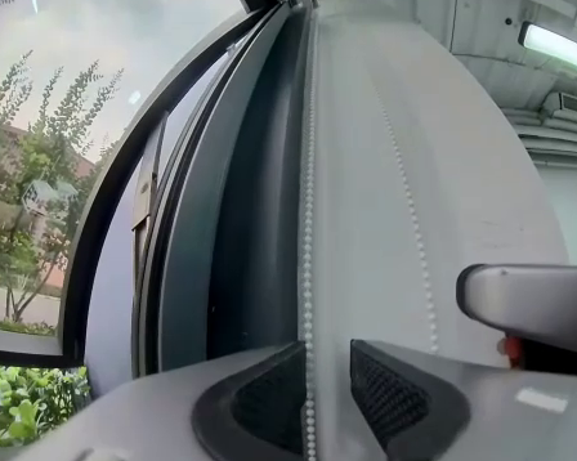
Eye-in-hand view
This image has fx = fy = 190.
Query: How far is pixel (x=236, y=84) to pixel (x=350, y=292) in cm? A rough figure will do.
Result: 21 centimetres.
Query: How far is pixel (x=322, y=410) to pixel (x=425, y=101) in cm? A rough figure will do.
Result: 34 centimetres.
Query: How far is pixel (x=375, y=164) to pixel (x=274, y=150) in cm? A rough figure will do.
Result: 9 centimetres.
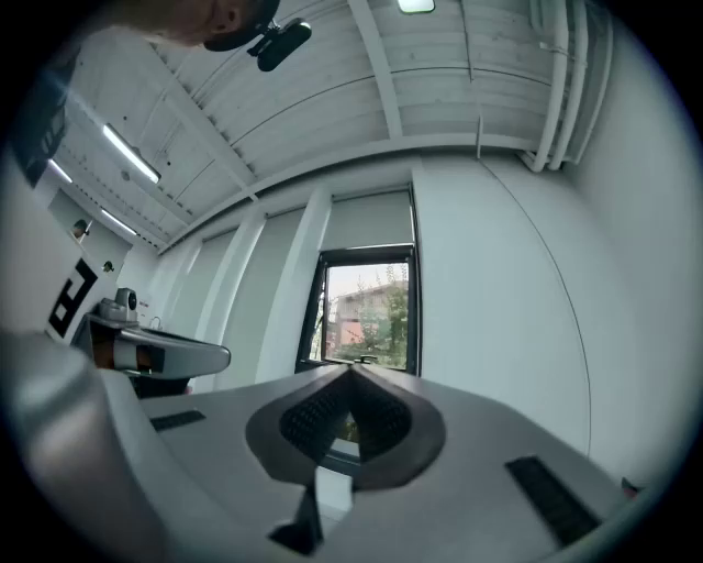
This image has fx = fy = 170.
Query: How far is pixel (x=316, y=219) to pixel (x=326, y=147) in cm? A rough figure will do.
Result: 78 centimetres.
Query: How far is pixel (x=372, y=350) to pixel (x=240, y=180) in cm? A rough figure will do.
Result: 219 centimetres.
Query: How far is pixel (x=477, y=384) to pixel (x=489, y=194) in cm? A rough figure will do.
Result: 112 centimetres.
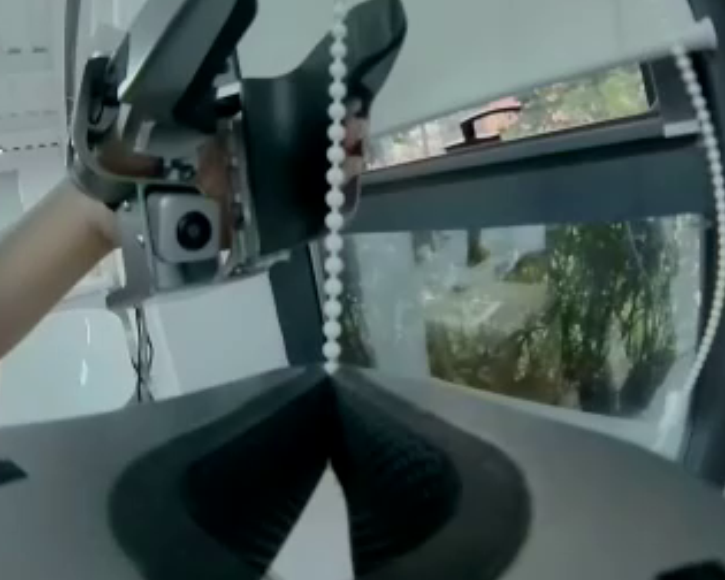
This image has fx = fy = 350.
Query: How far is pixel (x=247, y=229) to pixel (x=162, y=12) in cm? A rough figure will do.
Result: 10 centimetres.
Query: How far is pixel (x=268, y=14) to pixel (x=548, y=208) in cm? A rough figure will do.
Result: 58 centimetres.
Query: How far is pixel (x=291, y=212) to pixel (x=553, y=21) in cm? A rough figure will do.
Result: 31 centimetres.
